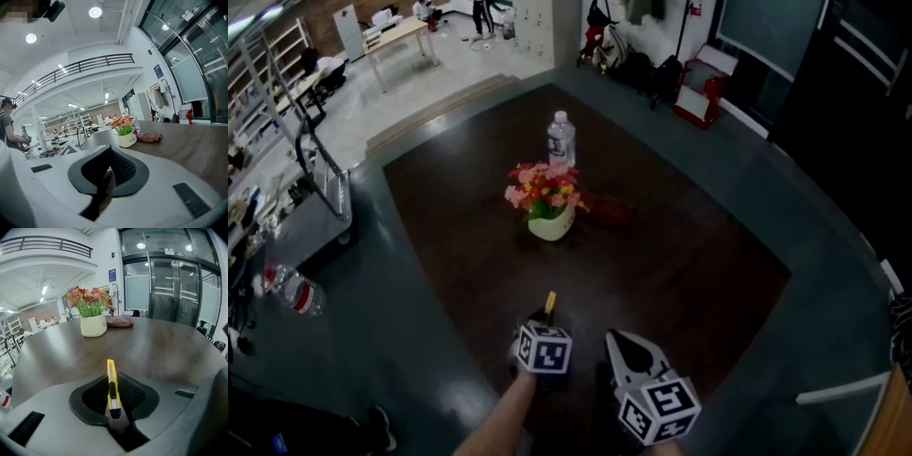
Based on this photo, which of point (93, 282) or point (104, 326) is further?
point (93, 282)

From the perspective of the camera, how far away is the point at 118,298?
1921mm

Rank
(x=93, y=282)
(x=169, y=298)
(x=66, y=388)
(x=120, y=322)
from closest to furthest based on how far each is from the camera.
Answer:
(x=66, y=388), (x=120, y=322), (x=169, y=298), (x=93, y=282)

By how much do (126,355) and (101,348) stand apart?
0.076 metres

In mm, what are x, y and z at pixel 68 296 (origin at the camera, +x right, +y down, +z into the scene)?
(-155, -158, 179)

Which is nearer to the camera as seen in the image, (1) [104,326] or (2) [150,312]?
(1) [104,326]

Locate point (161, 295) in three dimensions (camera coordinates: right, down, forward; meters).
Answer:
(1.500, -1.478, 1.605)

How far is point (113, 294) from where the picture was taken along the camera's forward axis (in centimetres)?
203.7

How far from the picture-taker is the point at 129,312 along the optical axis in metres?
2.160

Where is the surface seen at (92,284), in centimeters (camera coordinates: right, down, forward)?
(-91.3, -244.9, 227.5)

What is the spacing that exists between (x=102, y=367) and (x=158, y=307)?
2.556 metres

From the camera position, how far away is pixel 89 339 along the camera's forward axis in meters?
0.261

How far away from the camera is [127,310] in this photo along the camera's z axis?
221.7 centimetres

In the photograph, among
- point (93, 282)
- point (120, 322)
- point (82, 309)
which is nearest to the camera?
point (82, 309)

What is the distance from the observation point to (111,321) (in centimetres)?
35.5

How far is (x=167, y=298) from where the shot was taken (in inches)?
61.19

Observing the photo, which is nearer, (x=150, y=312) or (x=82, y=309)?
(x=82, y=309)

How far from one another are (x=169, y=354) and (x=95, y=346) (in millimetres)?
222

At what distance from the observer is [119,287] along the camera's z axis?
1896mm

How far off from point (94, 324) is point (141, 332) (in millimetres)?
201

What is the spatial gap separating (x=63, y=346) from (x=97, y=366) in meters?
0.180

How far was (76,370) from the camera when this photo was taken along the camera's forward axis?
135 mm

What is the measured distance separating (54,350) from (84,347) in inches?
4.89
